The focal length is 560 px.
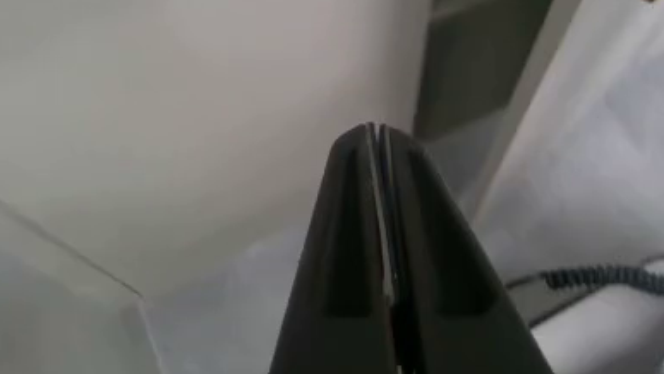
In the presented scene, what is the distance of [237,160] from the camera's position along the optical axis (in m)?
0.565

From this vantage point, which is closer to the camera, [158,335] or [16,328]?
[16,328]

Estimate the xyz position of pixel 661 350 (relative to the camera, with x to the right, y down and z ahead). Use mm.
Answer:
(347, 172, 580)

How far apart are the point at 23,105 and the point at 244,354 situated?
564mm

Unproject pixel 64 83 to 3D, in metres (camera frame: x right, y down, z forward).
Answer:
(-0.171, -0.067, 0.352)

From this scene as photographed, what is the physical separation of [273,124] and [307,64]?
0.088 m

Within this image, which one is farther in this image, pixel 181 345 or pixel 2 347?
pixel 181 345

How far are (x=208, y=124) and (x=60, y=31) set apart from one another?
0.566 ft

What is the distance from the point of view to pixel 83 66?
348mm

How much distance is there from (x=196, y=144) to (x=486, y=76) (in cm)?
39.1

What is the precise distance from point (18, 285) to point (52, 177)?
12.7cm

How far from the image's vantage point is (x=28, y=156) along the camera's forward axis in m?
0.398

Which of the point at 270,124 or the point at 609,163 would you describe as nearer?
the point at 270,124

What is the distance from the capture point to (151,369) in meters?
0.766

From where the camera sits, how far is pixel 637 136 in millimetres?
937

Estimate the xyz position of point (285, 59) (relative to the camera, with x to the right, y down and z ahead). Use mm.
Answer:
(-37, -104, 447)

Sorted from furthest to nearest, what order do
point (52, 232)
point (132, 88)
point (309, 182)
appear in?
point (309, 182) → point (52, 232) → point (132, 88)

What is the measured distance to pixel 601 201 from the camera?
0.897 metres

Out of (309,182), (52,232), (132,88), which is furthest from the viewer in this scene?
(309,182)

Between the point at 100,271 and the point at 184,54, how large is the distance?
34.2 centimetres

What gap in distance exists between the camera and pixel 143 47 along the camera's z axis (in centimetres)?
35.9

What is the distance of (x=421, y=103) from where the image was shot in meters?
0.668

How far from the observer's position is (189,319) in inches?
33.27
